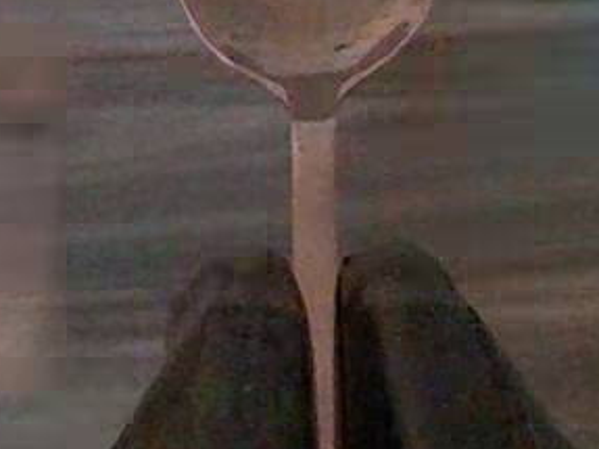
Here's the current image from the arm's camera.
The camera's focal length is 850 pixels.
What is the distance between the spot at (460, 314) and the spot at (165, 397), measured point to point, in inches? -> ~1.1 in
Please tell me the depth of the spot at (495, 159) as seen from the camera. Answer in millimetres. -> ~260 mm
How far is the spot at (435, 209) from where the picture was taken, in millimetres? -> ~239 mm
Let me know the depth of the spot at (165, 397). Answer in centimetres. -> ~6.9 cm
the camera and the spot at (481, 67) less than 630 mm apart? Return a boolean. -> true
